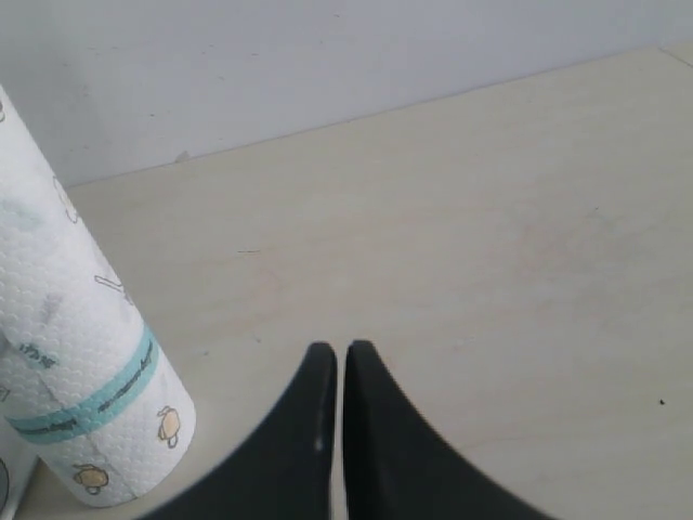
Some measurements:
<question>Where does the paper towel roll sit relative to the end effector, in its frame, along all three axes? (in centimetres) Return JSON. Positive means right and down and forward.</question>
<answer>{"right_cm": -12, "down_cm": 9, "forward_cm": 13}</answer>
